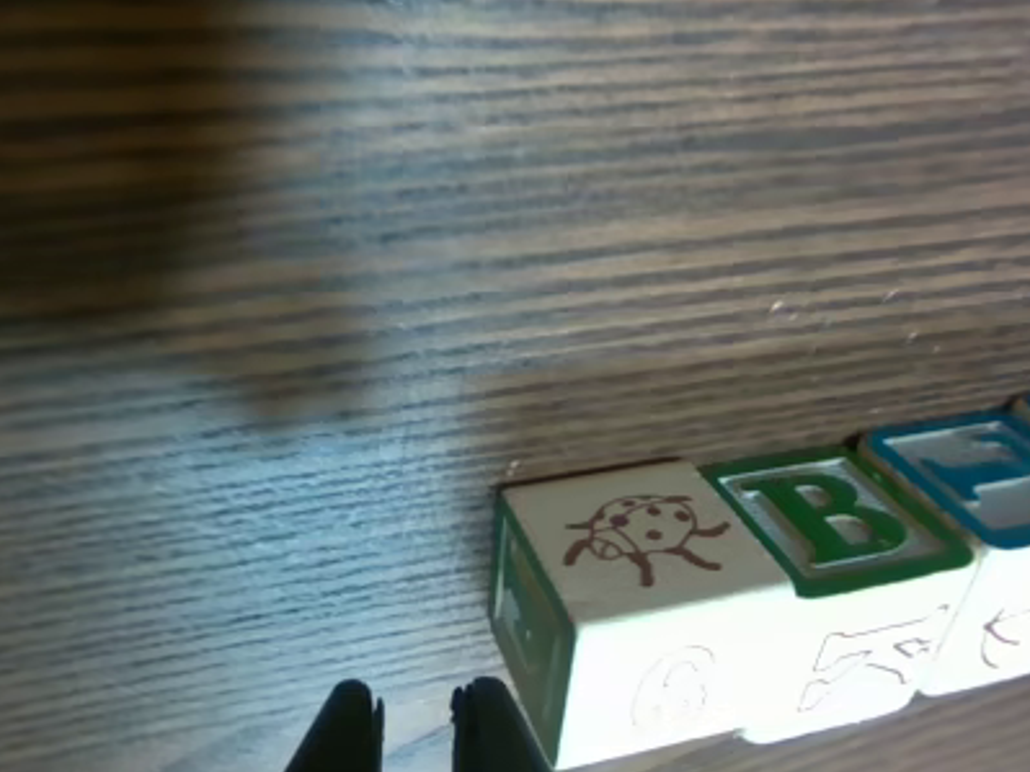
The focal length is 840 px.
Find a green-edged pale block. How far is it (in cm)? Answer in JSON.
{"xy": [871, 553], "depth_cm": 11.4}
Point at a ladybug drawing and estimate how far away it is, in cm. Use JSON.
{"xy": [641, 528], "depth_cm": 11.6}
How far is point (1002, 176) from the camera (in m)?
0.114
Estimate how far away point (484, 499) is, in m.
0.125
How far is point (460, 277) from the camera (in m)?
0.104
